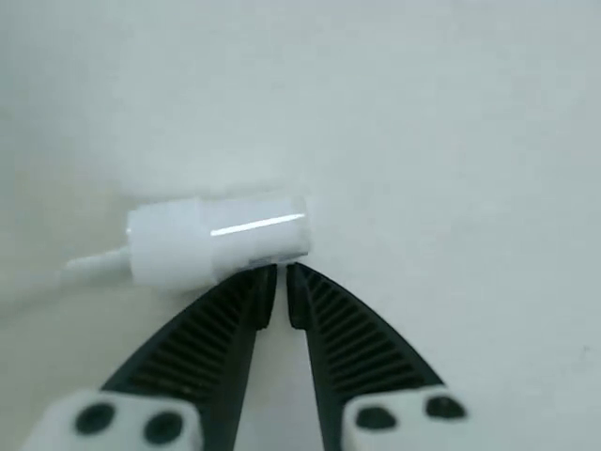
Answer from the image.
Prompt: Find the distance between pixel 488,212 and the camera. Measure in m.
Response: 0.159m

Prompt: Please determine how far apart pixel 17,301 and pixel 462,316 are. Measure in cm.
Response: 15.7cm

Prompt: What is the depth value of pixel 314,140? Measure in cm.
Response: 14.5cm

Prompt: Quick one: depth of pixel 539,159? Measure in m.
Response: 0.159m

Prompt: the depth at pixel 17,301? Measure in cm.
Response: 13.9cm

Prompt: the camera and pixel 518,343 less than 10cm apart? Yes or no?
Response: no

